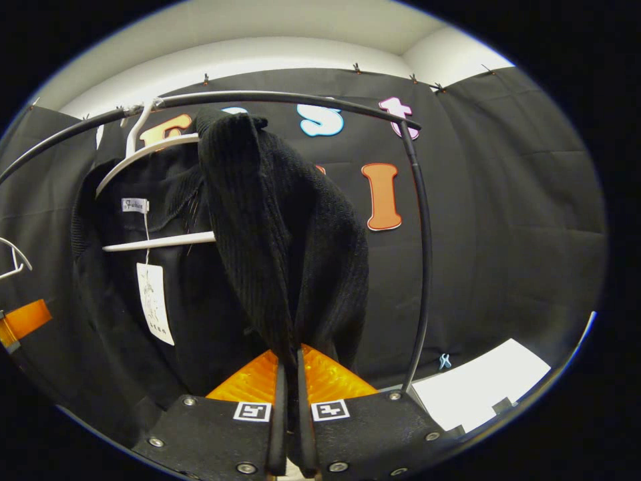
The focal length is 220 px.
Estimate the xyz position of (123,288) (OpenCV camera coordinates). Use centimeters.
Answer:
(-24.7, 6.9, 17.6)

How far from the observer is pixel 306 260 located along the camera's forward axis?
0.140m

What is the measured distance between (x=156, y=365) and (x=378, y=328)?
37.86 inches

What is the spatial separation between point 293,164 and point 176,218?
0.388 feet

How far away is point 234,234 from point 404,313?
3.470 feet

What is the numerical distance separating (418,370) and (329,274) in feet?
4.651

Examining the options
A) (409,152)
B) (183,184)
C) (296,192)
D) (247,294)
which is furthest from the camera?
(409,152)

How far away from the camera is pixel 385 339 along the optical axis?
0.952 m

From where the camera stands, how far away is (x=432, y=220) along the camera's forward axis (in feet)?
3.112

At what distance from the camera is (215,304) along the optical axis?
170 millimetres

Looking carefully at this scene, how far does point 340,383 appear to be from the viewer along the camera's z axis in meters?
0.085

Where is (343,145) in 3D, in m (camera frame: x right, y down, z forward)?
(0.118, -0.478, 0.862)

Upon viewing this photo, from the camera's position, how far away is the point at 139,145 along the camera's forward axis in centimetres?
69.7

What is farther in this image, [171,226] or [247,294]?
[171,226]

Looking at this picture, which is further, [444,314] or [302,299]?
[444,314]

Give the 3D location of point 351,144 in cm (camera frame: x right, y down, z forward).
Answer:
(15.6, -48.6, 86.7)

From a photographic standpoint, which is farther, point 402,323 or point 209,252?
point 402,323

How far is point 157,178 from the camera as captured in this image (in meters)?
0.158

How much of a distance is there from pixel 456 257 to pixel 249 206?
118.8cm

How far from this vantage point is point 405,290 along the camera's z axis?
946 millimetres

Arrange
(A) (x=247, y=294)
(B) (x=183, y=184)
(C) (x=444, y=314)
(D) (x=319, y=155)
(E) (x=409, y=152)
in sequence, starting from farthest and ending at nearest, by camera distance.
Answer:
(C) (x=444, y=314), (D) (x=319, y=155), (E) (x=409, y=152), (B) (x=183, y=184), (A) (x=247, y=294)

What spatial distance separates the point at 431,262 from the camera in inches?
14.37

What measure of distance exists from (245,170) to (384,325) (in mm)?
1049
